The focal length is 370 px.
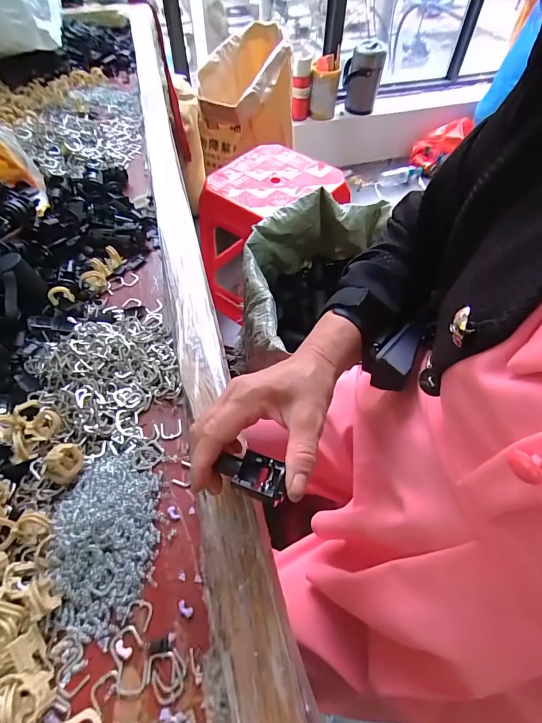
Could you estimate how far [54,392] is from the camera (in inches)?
13.60

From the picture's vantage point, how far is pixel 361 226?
65.4 cm

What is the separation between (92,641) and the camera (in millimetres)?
249

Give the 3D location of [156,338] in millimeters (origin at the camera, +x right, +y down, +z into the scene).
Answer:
(-120, -24, 388)

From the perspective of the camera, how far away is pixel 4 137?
0.470 meters

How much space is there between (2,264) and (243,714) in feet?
1.393

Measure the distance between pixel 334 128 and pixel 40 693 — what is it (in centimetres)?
188.8

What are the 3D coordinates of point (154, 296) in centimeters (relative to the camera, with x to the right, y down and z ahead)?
(-13.5, -7.5, 43.1)

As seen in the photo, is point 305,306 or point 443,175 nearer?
point 443,175

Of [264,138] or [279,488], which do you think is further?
[264,138]

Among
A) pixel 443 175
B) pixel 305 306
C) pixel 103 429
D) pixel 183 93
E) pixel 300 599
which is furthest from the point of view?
pixel 183 93

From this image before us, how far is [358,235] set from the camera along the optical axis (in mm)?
660

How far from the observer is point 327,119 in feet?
5.334

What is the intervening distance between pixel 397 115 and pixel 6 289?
1.877 metres

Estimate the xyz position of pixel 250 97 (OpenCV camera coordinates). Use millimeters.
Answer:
(-58, -754, 1060)

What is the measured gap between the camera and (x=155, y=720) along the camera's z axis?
0.752 ft

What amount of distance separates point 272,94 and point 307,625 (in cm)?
124.8

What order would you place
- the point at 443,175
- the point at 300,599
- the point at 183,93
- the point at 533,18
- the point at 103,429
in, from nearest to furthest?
the point at 443,175
the point at 103,429
the point at 300,599
the point at 183,93
the point at 533,18

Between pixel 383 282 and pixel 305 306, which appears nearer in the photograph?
pixel 383 282

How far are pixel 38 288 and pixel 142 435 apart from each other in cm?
20.9

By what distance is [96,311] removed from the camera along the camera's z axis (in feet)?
1.361

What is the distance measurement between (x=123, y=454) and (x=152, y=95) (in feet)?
3.431

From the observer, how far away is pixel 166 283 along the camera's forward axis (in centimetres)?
43.4
